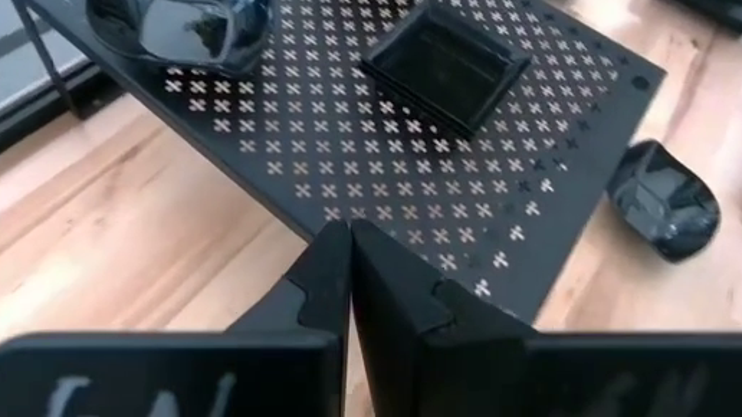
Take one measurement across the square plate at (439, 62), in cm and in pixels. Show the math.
True size ≈ 6.0 cm
Edges: (391, 31), (499, 98)
Apparent size = sqrt((499 - 391)^2 + (98 - 31)^2) = 127 px
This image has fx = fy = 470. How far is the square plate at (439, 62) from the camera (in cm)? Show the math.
Depth = focal length * true size / apparent size = 470 * 6.0 / 127 = 22.2 cm
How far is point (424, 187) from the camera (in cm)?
20.6
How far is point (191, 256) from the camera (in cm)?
31.6
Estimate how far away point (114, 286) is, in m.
0.300
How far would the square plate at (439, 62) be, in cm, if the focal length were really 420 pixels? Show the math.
Depth = focal length * true size / apparent size = 420 * 6.0 / 127 = 19.8 cm
